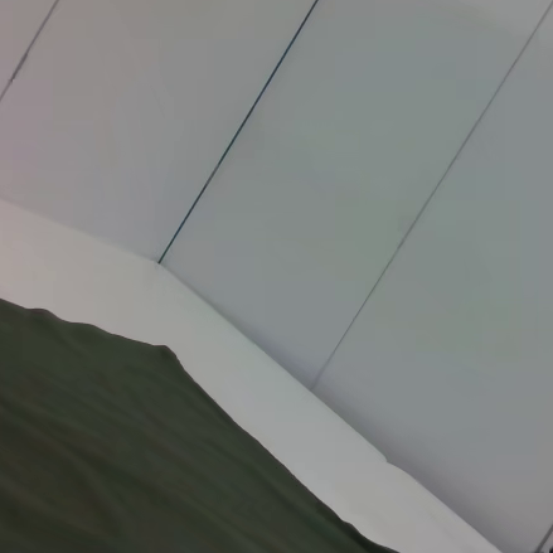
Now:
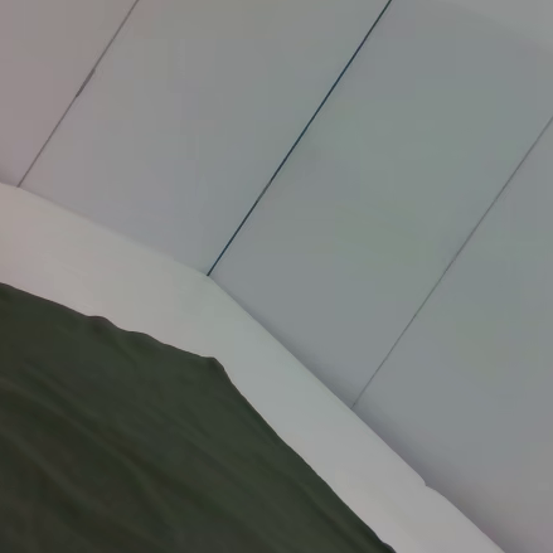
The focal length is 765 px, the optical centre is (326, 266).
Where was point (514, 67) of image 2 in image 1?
[458, 38]
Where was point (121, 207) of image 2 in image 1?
[64, 195]
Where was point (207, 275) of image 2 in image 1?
[158, 262]
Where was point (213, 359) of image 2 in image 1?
[164, 347]
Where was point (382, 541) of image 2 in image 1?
[343, 520]
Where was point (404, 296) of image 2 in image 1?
[359, 274]
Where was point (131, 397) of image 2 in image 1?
[76, 390]
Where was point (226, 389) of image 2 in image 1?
[178, 377]
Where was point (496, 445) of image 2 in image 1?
[455, 417]
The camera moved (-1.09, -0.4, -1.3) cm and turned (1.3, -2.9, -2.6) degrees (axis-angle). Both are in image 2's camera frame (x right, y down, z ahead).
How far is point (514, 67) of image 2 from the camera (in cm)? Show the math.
Match in image 1: (458, 38)
Lens distortion: small
With the camera's turn undone = (458, 38) rotated by (-1.3, 2.9, 2.6) degrees = (507, 62)
Shift in x = 507 - 514 = -7 px, too small to triangulate
Depth ≈ 112.5 cm
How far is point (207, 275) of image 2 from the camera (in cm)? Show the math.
Match in image 1: (158, 262)
Lens distortion: small
With the camera's turn undone = (158, 262) rotated by (-1.3, 2.9, 2.6) degrees = (198, 273)
Shift in x = 198 - 207 = -9 px, too small to triangulate
Depth ≈ 134.1 cm
